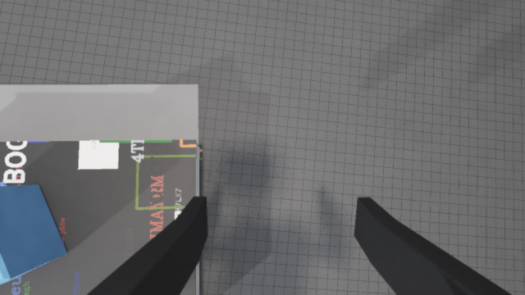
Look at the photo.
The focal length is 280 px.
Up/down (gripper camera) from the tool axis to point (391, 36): Up.
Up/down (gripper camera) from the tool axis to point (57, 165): Up.
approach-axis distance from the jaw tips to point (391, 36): 0.131 m.
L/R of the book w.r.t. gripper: Left.
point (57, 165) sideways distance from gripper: 0.135 m to the left.
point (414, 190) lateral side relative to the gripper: Right.
